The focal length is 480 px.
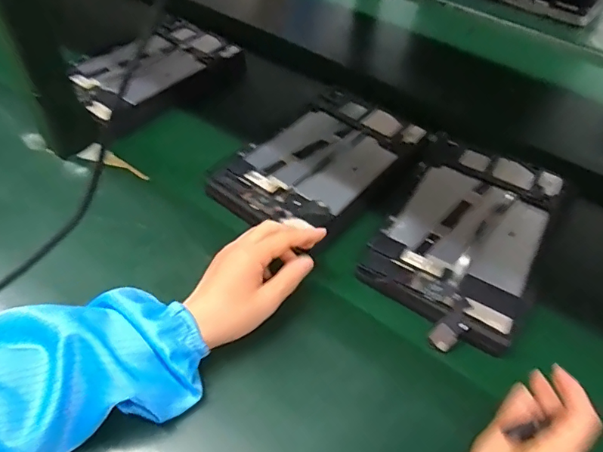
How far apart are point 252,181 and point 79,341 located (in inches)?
9.83

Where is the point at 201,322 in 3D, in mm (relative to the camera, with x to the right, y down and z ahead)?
(-80, 77, 388)

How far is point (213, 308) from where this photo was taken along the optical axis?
0.391m

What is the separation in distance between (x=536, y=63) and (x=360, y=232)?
1.966 ft

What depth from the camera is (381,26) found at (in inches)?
38.23

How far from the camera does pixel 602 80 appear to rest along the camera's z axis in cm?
84.0

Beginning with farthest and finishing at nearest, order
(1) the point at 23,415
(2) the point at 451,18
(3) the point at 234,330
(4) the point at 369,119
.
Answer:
(2) the point at 451,18
(4) the point at 369,119
(3) the point at 234,330
(1) the point at 23,415

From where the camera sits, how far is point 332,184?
1.728 feet

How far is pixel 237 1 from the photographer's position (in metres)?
1.438

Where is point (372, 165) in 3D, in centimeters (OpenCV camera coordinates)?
(8.1, -6.8, 55.1)

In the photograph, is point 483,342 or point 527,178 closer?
point 483,342

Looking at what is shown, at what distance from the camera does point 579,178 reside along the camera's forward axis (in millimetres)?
543

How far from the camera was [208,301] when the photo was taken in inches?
15.48

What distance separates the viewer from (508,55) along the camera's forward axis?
899 mm

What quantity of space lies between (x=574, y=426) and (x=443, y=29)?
0.795 meters

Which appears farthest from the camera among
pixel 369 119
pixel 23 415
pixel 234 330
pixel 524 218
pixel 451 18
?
pixel 451 18

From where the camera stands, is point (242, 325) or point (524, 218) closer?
point (242, 325)

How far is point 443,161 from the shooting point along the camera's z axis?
0.563 metres

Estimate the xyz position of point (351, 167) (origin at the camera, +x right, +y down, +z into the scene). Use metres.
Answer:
(0.057, -0.066, 0.548)

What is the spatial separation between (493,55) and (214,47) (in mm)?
533

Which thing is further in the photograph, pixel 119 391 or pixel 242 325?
pixel 242 325

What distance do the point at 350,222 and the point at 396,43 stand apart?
61.3 cm

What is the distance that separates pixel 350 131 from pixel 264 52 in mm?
287
